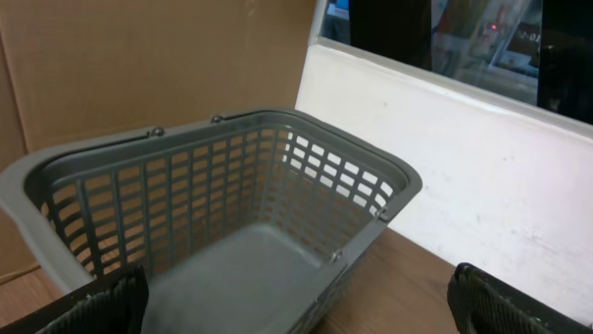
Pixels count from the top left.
[request] I'd like to know the distance between the spot at <324, 196> and the spot at <490, 101>. I need it in m.
[reply] 0.379 meters
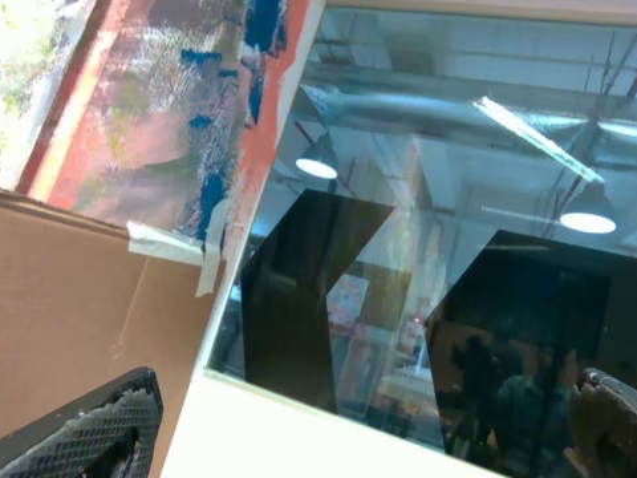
[request] I'd like to know the distance between the spot at <7, 98> and the spot at <503, 307>. I need it in m.
[reply] 0.763 meters
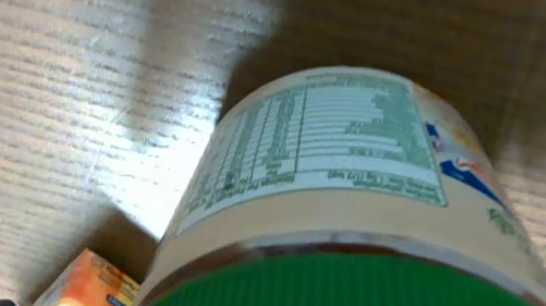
[request] I'd like to know the distance between the spot at <26, 15> and the spot at <237, 111>. I need it in m.
[reply] 0.054 meters
